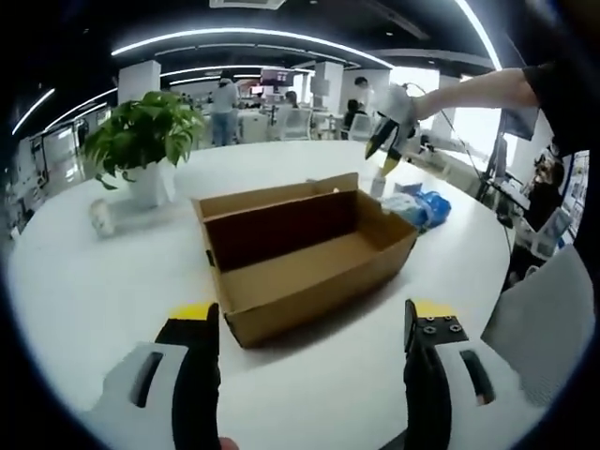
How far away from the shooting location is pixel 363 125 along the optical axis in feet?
9.606

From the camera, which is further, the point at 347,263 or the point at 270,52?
the point at 270,52

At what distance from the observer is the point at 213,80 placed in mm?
4665

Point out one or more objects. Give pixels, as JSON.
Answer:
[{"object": "potted plant", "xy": [141, 141]}]

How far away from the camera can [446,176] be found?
79.59 inches

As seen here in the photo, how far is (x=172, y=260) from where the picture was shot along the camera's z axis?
290 millimetres

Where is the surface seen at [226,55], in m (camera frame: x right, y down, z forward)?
(-2.423, -4.753, 4.027)

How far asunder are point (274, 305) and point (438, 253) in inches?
14.80

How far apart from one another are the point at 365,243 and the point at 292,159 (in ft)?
1.753

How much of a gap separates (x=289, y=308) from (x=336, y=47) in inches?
234.26

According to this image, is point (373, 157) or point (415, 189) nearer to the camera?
point (415, 189)

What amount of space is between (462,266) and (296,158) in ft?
2.328

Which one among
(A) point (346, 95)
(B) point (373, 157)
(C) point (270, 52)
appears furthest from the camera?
(A) point (346, 95)

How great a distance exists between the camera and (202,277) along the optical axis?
10.82 inches

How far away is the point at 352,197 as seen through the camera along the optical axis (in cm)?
38.1

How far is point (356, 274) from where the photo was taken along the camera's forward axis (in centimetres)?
21.9

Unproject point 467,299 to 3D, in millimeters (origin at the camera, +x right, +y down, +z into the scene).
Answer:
(296, 154, 257)

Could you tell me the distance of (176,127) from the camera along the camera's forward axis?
40.0 cm
